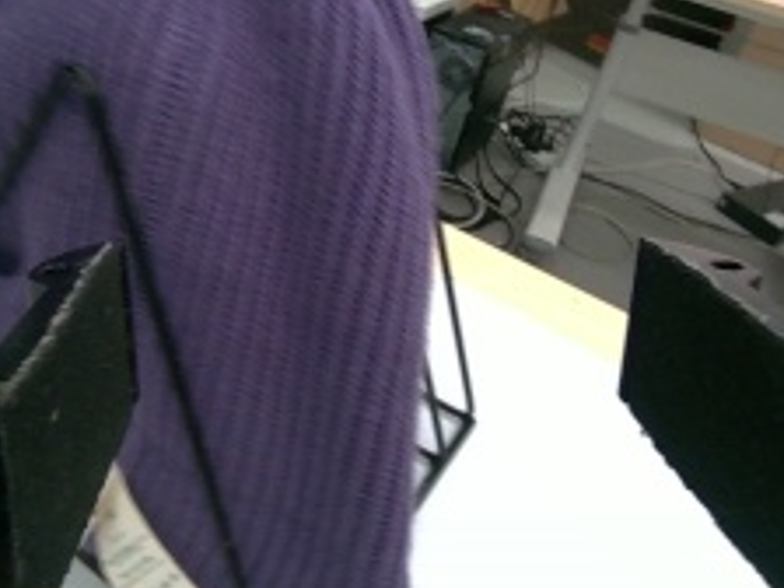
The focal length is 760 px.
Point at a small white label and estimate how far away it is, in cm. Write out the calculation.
Position in the image: (138, 568)
Edge pixels: (111, 585), (162, 549)
Size in the image = sqrt((162 - 111)**2 + (585 - 549)**2) = 62 px
Physical size ~ 1.9 cm
Depth = focal length * physical size / size in the image = 760 * 1.9 / 62 = 23.3 cm
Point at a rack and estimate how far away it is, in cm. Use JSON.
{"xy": [173, 369], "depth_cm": 19.2}
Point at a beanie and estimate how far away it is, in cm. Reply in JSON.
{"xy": [260, 194], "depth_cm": 18.3}
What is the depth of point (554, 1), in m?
2.663
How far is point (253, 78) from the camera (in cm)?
17.8
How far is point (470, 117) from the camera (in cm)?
179.4
